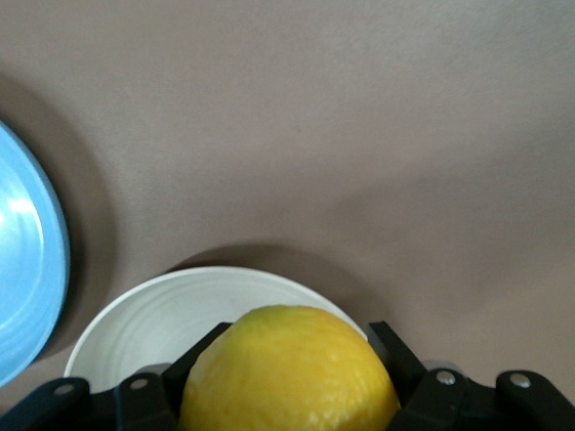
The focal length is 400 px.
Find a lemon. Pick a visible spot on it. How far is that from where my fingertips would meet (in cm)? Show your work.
Where the fingertips would meet: pixel (304, 331), depth ≈ 16.4 cm
Lemon: pixel (290, 369), depth ≈ 9.5 cm
Ahead = object depth - fingertip depth = 9.5 - 16.4 = -6.9 cm
Right of the fingertips ≈ 0.1 cm
Down from the fingertips ≈ -1.6 cm
Distance = sqrt(ahead^2 + right^2 + down^2) = sqrt((-6.9)^2 + 0.1^2 + (-1.6)^2) = 7.1 cm
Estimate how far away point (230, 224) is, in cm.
22.4
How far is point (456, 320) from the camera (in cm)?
23.3
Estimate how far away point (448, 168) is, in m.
0.217
